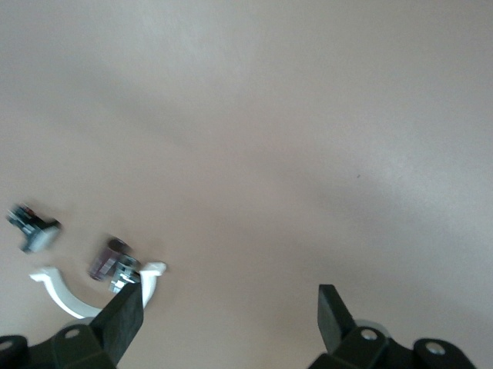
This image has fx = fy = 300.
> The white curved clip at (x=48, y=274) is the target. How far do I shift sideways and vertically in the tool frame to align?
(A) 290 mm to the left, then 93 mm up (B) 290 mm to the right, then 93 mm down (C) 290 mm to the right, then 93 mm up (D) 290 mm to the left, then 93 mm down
(D)
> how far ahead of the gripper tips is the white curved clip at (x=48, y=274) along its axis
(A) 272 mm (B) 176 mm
(A)
